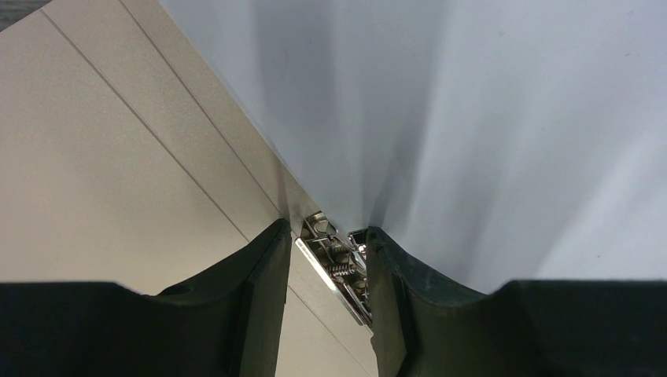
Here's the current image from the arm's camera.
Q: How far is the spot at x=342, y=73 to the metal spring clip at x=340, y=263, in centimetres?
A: 9.0
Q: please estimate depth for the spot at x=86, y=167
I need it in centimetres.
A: 12.4
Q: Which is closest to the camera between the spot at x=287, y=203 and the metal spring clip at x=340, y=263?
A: spot at x=287, y=203
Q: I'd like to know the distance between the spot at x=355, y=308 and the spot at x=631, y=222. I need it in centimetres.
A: 14.5
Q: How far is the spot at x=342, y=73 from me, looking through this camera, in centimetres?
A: 10.7
